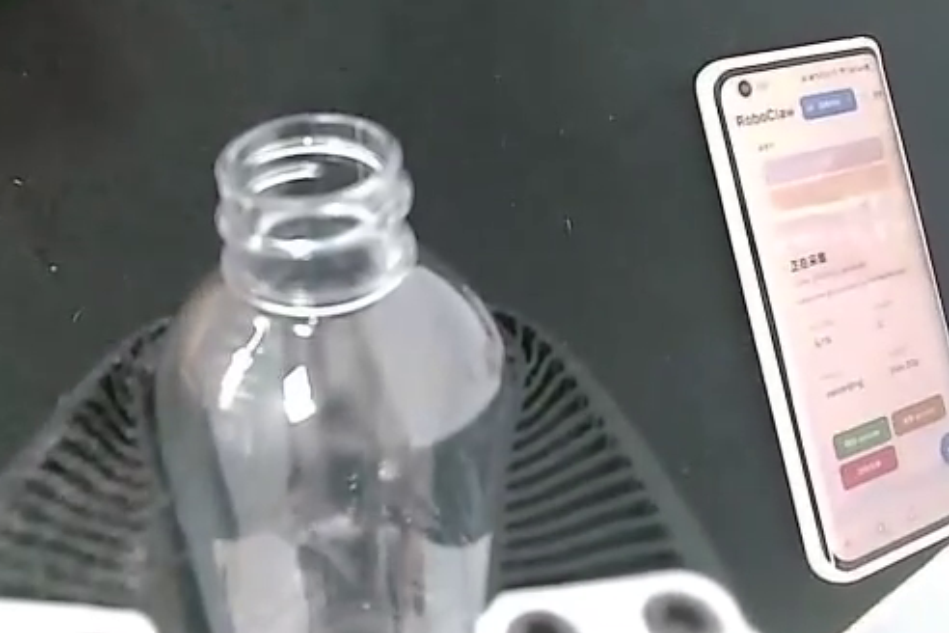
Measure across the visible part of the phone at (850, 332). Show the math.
Actual size: about 15.8 cm
Opposite edges: (781, 51), (905, 557)
Size in the image = sqrt((905 - 781)^2 + (557 - 51)^2) = 521 px
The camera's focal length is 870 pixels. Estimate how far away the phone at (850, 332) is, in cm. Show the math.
Distance from the camera = focal length * actual size / size in the image = 870 * 15.8 / 521 = 26.4 cm
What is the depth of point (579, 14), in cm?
25.2
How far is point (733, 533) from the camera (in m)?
0.248
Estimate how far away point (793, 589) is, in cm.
25.1
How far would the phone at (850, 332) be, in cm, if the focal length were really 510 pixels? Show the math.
Distance from the camera = focal length * actual size / size in the image = 510 * 15.8 / 521 = 15.5 cm
